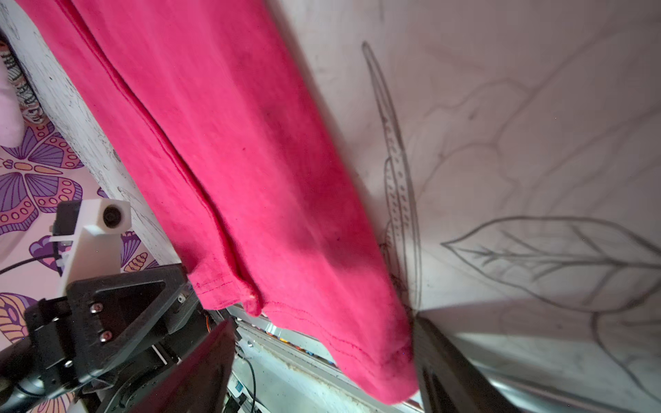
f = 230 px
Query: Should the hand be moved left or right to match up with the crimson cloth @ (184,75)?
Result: left
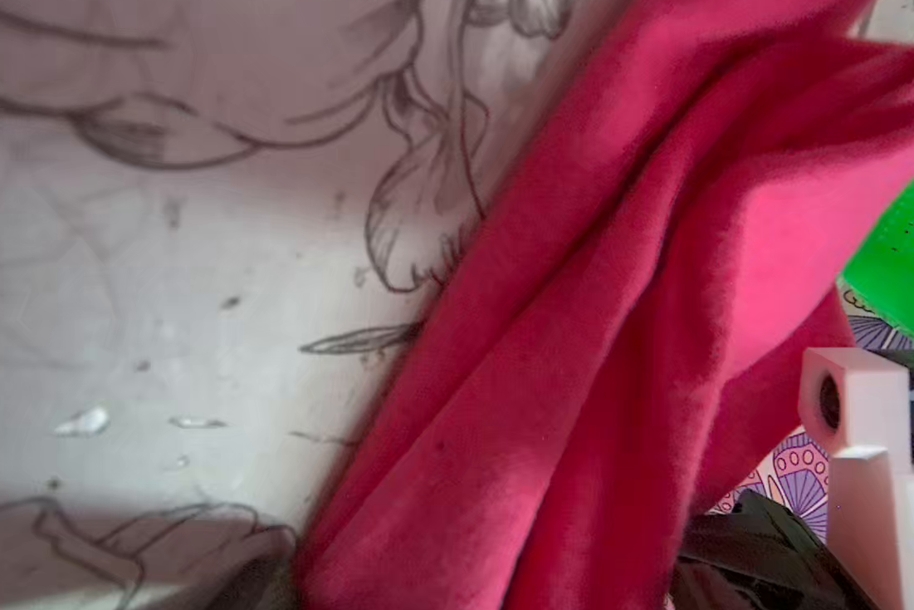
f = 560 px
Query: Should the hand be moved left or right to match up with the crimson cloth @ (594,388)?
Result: right
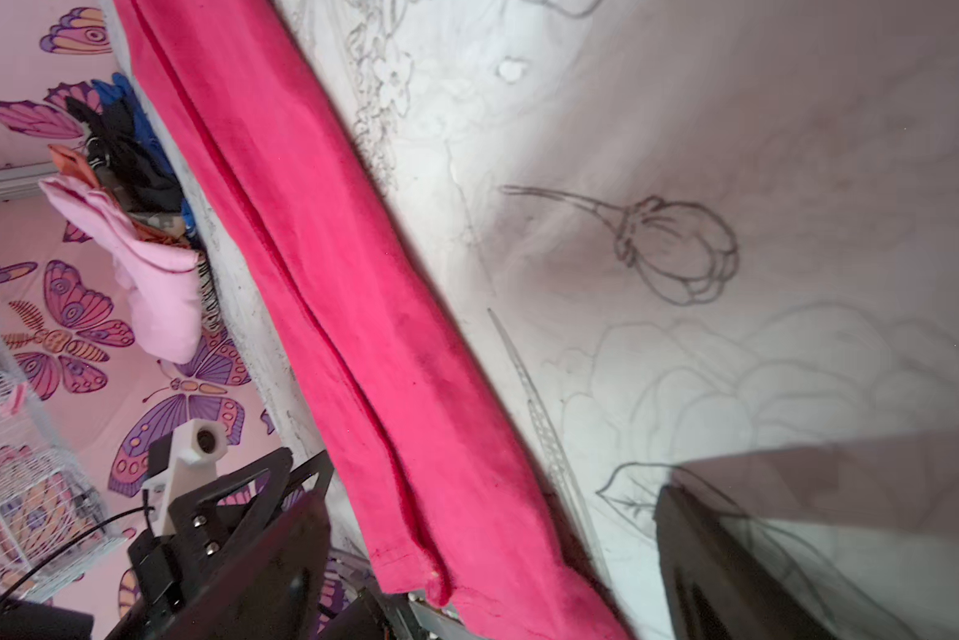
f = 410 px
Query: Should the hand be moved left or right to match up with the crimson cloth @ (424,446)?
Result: left
